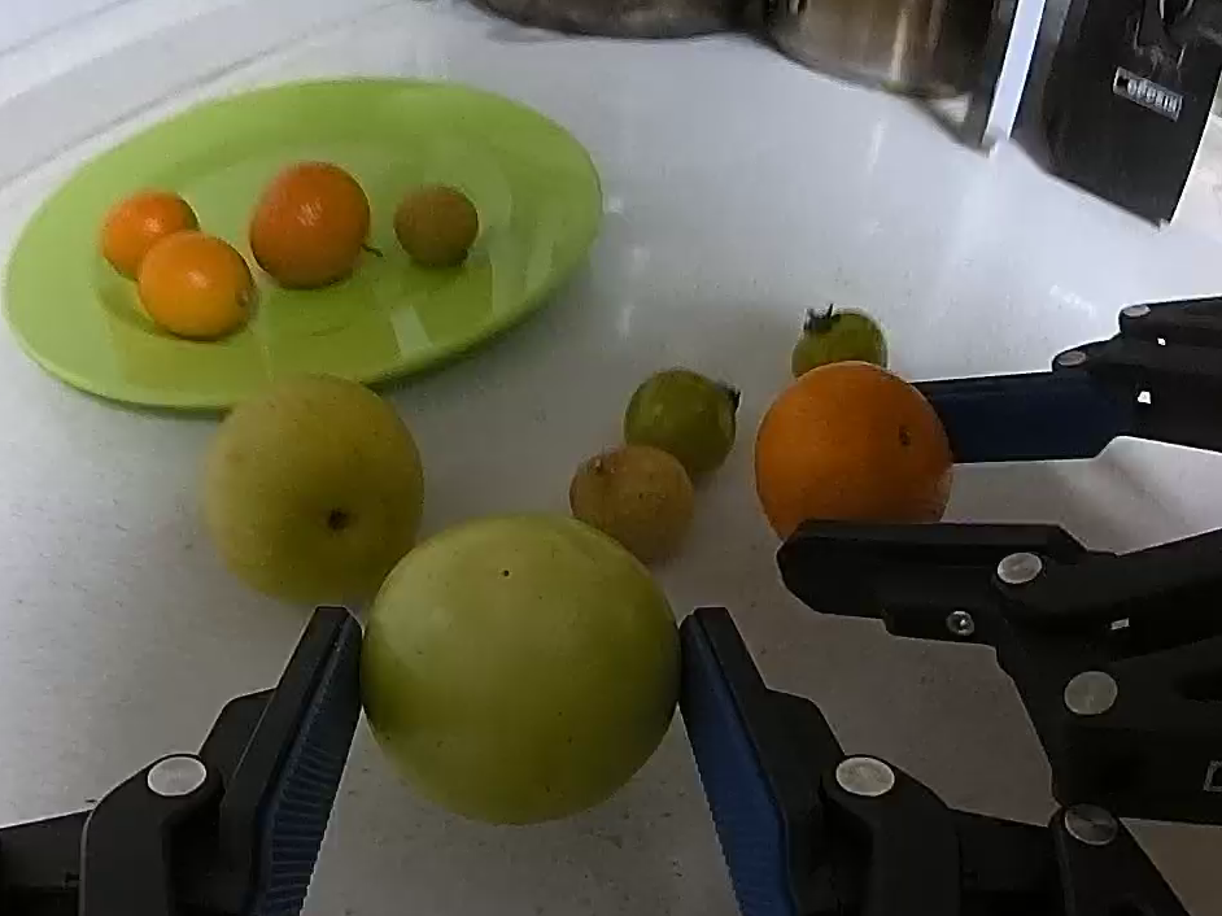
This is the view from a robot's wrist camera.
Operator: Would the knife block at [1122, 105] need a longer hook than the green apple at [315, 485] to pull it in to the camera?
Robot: Yes
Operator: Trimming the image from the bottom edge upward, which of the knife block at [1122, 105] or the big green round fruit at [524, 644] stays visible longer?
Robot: The knife block
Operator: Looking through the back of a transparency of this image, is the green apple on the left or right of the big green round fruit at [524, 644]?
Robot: Right
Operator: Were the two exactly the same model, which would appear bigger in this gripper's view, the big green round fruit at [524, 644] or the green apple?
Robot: The big green round fruit
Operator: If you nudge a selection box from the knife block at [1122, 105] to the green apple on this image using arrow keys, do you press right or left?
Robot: Left
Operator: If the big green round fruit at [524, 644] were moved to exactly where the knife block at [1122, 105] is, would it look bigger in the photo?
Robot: No
